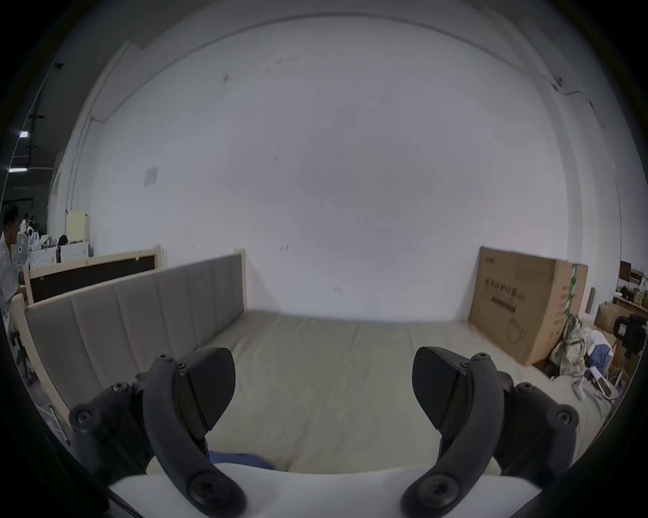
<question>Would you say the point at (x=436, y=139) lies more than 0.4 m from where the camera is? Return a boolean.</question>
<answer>True</answer>
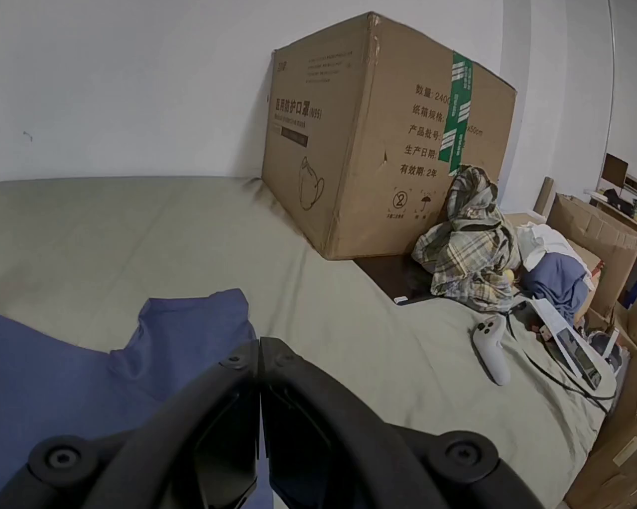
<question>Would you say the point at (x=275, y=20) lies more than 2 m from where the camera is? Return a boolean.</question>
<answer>False</answer>
